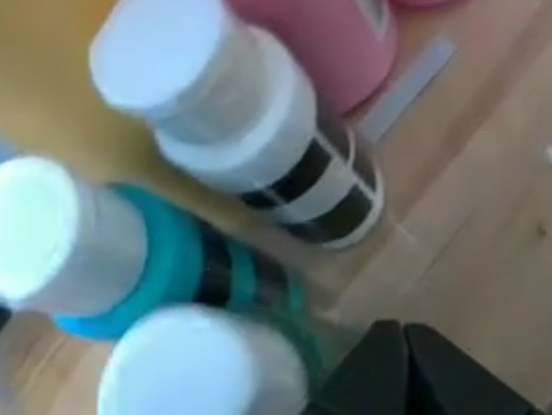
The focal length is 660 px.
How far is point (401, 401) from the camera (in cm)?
7.8
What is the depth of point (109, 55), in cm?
11.6
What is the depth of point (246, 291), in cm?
16.1
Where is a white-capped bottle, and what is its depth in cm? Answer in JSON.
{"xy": [192, 71], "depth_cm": 11.2}
